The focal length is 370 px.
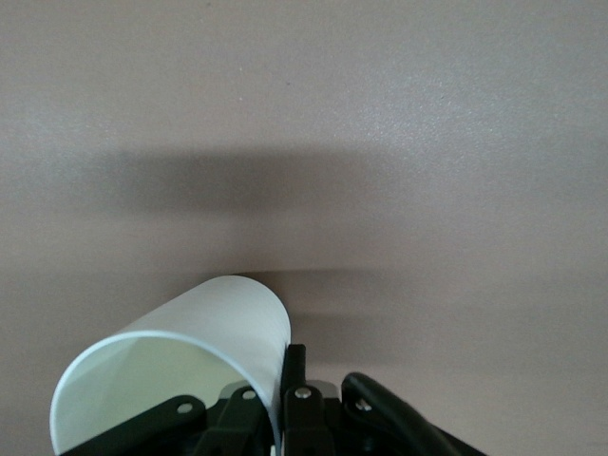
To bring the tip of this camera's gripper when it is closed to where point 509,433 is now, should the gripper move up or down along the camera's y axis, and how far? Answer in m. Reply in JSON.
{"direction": "down", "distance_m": 0.044}

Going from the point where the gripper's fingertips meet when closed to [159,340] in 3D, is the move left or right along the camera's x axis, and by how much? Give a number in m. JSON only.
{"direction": "left", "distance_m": 0.058}

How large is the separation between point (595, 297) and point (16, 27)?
11.47 inches

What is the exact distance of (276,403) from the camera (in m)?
0.116

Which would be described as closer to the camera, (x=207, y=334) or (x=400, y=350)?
(x=207, y=334)

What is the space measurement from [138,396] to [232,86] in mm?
139

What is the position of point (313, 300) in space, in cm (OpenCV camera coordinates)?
(0.4, 3.5, 18.0)

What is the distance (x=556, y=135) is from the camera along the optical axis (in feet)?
0.511

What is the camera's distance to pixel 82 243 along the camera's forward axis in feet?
0.602

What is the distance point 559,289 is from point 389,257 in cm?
8.0

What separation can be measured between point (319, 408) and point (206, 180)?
0.112 metres

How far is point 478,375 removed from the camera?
0.593 ft

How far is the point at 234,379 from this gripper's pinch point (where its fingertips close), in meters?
0.040

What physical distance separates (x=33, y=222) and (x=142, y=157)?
6.9 cm

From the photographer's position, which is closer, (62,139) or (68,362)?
(62,139)

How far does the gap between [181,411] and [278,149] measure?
11.0 cm

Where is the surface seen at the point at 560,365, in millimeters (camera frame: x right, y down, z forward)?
(123, 66, 176)

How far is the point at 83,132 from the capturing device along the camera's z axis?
172 mm

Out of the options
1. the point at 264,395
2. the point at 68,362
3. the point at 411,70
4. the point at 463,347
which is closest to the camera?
the point at 264,395

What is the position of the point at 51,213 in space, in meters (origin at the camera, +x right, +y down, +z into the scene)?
(-0.127, -0.008, 0.182)

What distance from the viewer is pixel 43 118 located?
6.79 inches

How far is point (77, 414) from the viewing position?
0.127m

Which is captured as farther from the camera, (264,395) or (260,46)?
(260,46)

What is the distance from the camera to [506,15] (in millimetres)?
148

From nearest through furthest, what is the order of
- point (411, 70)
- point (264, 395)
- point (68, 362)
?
point (264, 395) → point (411, 70) → point (68, 362)

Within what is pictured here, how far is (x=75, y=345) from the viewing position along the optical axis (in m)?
0.196

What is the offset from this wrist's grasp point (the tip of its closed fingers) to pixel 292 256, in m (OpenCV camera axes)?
(0.004, -0.047, 0.012)
